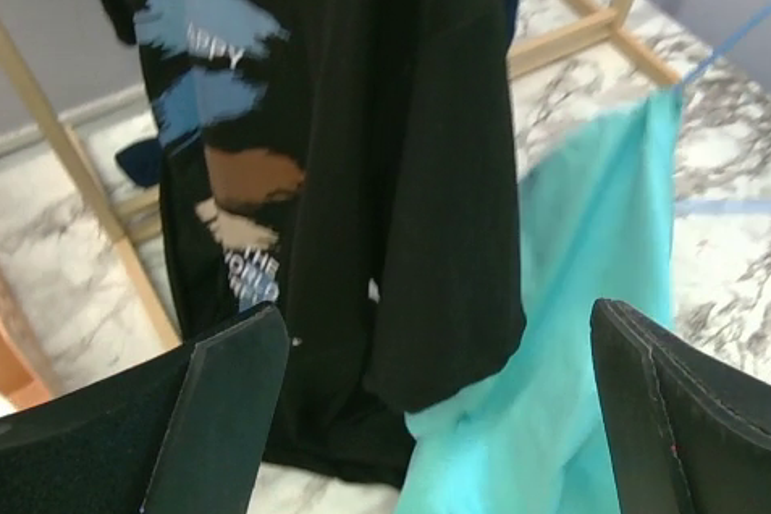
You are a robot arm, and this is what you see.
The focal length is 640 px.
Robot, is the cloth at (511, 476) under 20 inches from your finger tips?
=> Yes
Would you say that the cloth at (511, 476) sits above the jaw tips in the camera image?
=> No
